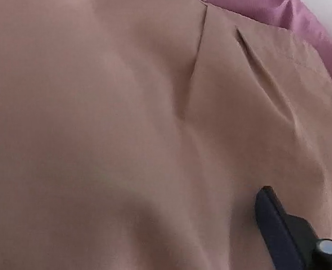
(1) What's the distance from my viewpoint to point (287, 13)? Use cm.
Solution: 23.1 centimetres
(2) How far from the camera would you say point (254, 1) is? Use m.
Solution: 0.224 metres
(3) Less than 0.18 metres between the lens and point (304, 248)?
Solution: yes
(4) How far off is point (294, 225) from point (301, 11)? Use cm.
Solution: 22.9 centimetres
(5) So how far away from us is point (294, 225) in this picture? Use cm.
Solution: 8.8 centimetres
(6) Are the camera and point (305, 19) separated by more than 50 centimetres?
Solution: no
